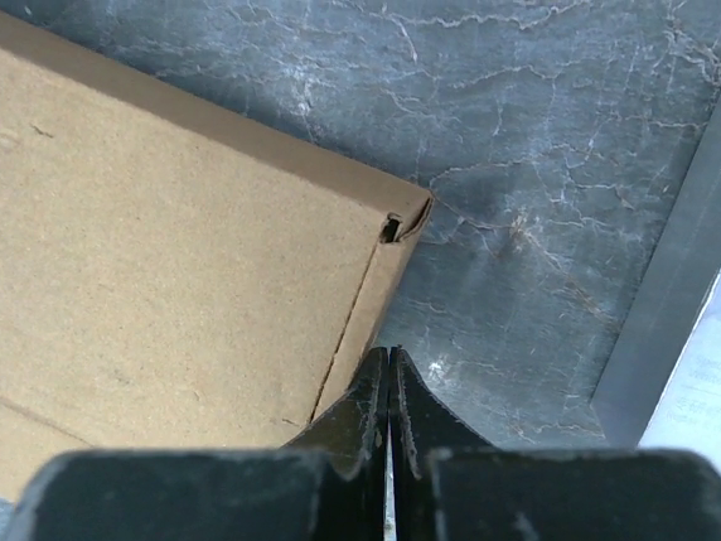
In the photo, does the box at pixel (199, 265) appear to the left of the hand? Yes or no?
Yes
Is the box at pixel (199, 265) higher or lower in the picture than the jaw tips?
Higher
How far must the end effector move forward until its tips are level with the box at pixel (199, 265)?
0.2 in
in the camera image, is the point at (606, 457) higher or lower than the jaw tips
Lower
